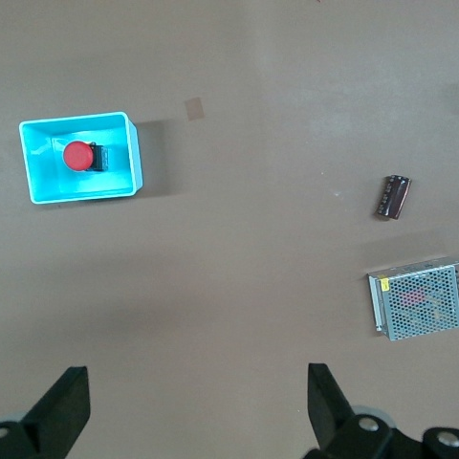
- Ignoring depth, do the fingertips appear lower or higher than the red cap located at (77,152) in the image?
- lower
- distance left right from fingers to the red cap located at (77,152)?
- 0.178 m left
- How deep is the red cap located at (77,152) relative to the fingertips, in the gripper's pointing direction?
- around 0.323 m
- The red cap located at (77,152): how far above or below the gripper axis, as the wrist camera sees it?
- 0.139 m up
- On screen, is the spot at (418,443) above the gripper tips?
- no
